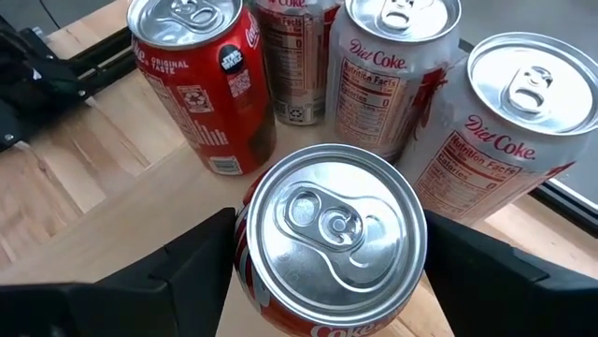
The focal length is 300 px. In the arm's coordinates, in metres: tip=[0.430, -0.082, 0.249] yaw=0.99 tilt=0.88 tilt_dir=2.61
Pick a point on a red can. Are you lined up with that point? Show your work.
Red can: pixel (326, 238)
Where the gripper would land if lowered vertically: (334, 219)
Error right in the picture ≈ -0.003 m
Error up in the picture ≈ -0.013 m
Picture right, in the arm's axes = (cos(yaw), sin(yaw)) = (cos(0.99), sin(0.99)) = (0.549, 0.836)
Picture up, in the arm's axes = (-sin(yaw), cos(yaw)) = (-0.836, 0.549)
Move = error right × picture right + error up × picture up = -0.003 × (0.549, 0.836) + (-0.013) × (-0.836, 0.549) = (0.009, -0.010) m
New position = tip + move = (0.430, -0.082) + (0.009, -0.010) = (0.439, -0.092) m
Distance to move = √(0.009² + (-0.010)²) = 0.013 m
Lined up (within 0.02 m)? 0.013 < 0.02, so yes
